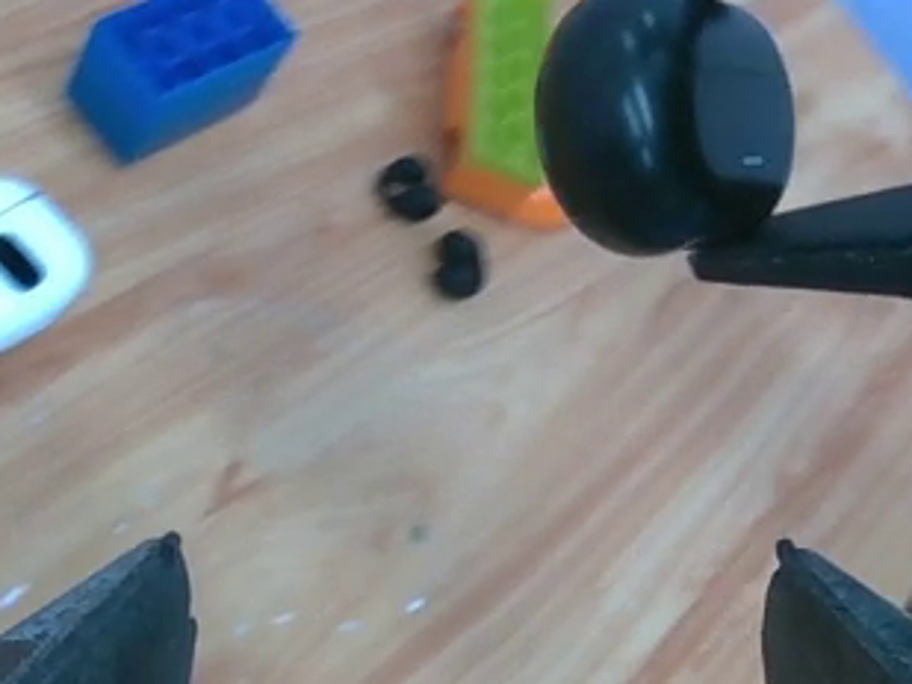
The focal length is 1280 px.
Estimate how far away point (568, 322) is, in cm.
50.4
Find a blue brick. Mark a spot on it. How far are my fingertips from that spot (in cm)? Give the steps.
Where the fingertips would meet: pixel (477, 568), depth: about 14.9 cm
Blue brick: pixel (184, 51), depth: about 40.3 cm
Forward = object depth - fingertip depth = 40.3 - 14.9 = 25.4 cm
Right of the fingertips: about -9.5 cm
Down from the fingertips: about -13.4 cm
Total distance = sqrt(forward^2 + right^2 + down^2) = sqrt(25.4^2 + (-9.5)^2 + (-13.4)^2) = 30.2 cm
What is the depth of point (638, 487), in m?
0.486
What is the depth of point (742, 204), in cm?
19.2
